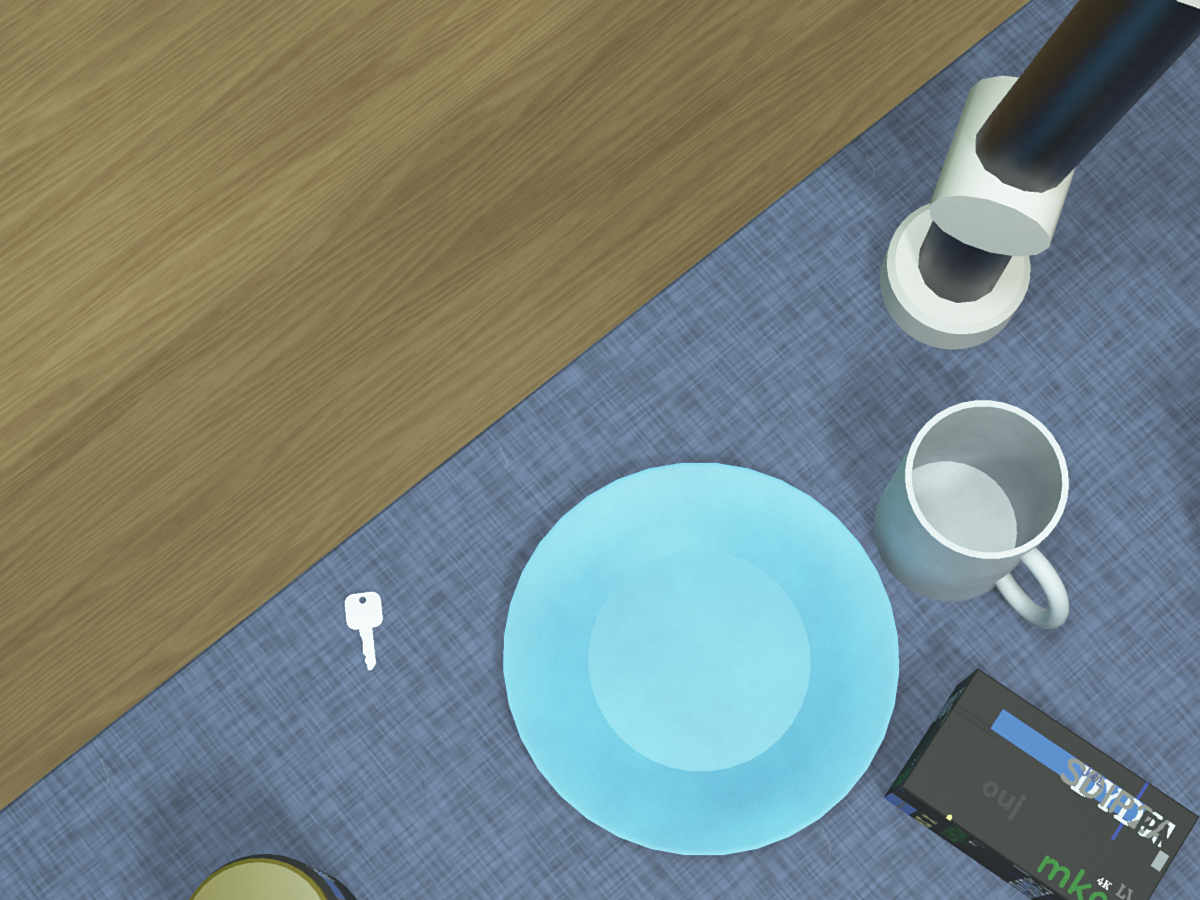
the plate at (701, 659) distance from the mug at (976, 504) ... 17 cm
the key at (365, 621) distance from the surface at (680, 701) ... 17 cm
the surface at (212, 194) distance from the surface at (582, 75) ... 36 cm
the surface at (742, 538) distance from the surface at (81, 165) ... 104 cm
